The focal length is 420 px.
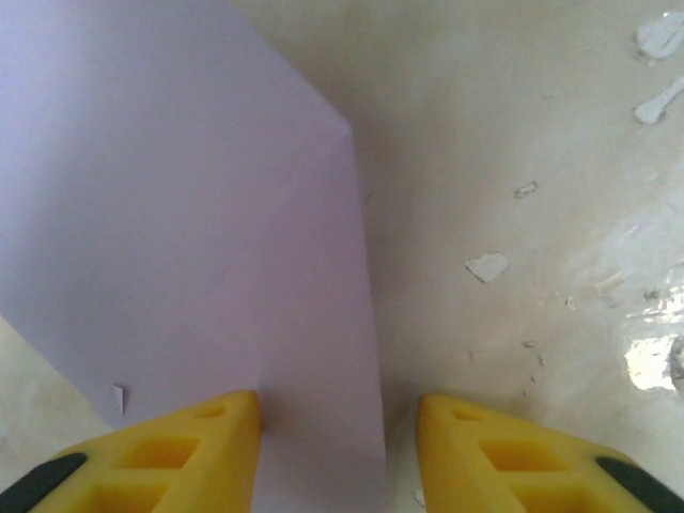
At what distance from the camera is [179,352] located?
0.114 m

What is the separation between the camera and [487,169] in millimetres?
81

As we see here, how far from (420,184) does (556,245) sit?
0.028m

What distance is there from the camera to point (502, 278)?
0.083m

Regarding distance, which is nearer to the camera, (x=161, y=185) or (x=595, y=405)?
(x=595, y=405)

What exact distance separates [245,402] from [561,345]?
0.063 meters

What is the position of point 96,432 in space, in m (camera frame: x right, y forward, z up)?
(-0.078, 0.136, -0.056)

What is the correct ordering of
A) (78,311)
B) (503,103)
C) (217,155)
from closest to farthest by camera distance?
(503,103)
(217,155)
(78,311)

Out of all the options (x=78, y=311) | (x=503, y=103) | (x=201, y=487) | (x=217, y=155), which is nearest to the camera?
(x=201, y=487)

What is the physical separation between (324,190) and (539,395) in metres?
0.061

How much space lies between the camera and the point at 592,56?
0.237 ft

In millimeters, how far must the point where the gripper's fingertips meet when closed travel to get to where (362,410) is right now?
6

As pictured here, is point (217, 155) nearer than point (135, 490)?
No

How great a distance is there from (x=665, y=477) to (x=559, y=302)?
0.038 meters

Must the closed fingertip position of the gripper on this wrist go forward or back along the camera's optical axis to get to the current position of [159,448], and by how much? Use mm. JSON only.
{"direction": "back", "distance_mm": 22}

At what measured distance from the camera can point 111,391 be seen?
0.423 ft

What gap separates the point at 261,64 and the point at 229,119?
1.4 centimetres

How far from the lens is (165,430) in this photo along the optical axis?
0.072m

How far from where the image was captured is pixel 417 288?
90 mm

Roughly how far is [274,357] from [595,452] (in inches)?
2.65

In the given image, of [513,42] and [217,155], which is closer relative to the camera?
[513,42]

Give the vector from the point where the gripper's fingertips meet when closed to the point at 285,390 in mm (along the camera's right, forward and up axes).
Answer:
(-13, 9, 2)

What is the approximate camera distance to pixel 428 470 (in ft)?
0.279

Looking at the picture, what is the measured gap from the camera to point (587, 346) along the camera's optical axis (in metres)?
0.080

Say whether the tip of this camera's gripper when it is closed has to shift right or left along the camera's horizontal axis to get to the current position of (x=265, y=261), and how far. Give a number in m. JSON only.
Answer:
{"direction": "left", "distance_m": 0.017}

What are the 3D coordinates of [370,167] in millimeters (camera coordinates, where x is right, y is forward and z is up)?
(8, 90, 20)

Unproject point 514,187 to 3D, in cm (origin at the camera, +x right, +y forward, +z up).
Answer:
(3.4, 8.0, 1.4)
